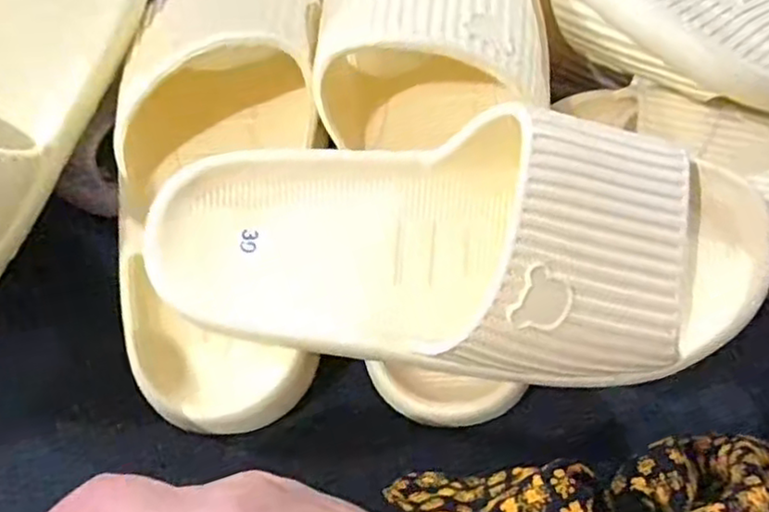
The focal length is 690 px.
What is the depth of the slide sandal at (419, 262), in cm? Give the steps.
Edges: (161, 191), (768, 282)
Real span ≈ 24.7 cm
Span in pixels = √((768 − 161)² + (282 − 191)²) = 614 px
Depth = focal length × real span / span in pixels = 690 × 24.7 / 614 = 27.8 cm
